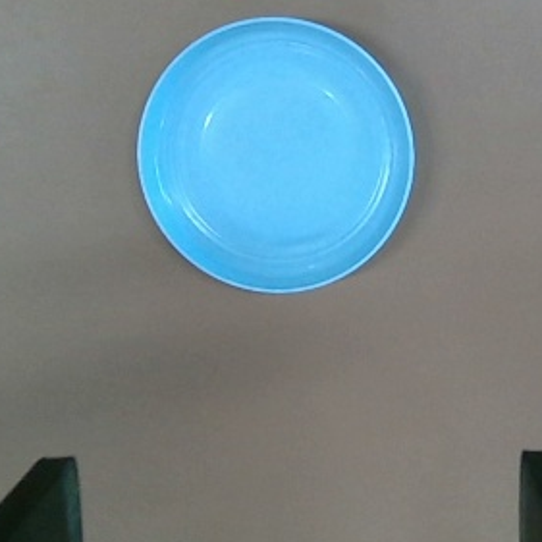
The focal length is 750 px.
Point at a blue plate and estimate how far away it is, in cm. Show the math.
Position in the image: (278, 155)
Opposite edges: (137, 155), (415, 155)
Apparent size = 415 − 137 = 278 px
True size ≈ 19.9 cm
Distance from the camera = focal length × true size ÷ apparent size = 750 × 19.9 ÷ 278 = 53.7 cm
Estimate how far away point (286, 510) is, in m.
0.603
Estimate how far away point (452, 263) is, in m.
0.569
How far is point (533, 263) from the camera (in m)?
0.568
